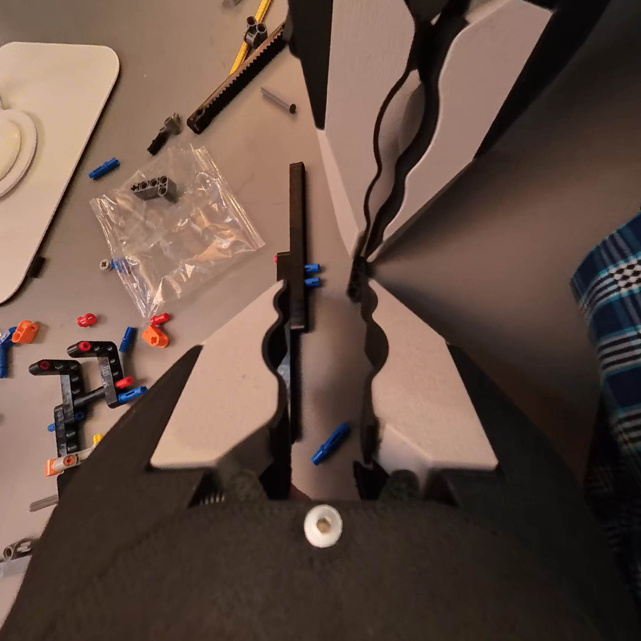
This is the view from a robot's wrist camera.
Is the plaid sleeve at pixel x=639, y=344 nearer to the point the photo was taken from than the toothed black rack at pixel x=237, y=79? Yes.
Which has the larger distance to the camera, the white board at pixel x=68, y=117 or the point at x=207, y=333? white board at pixel x=68, y=117
What distance is the point at x=521, y=274 from the camera at? Answer in centimetres. 14.6
What's farther from the viewpoint: the black frame sub-assembly at pixel x=79, y=375 or the long black beam at pixel x=296, y=249? black frame sub-assembly
Depth difference? the point at x=446, y=205 vs. the point at x=616, y=384. Answer in centimetres. 7.2
i need the depth for the point at x=478, y=486
Answer in centimetres. 5.9
For my depth test, please say which of the point at x=444, y=302 and the point at x=121, y=276 is the farther object. point at x=121, y=276
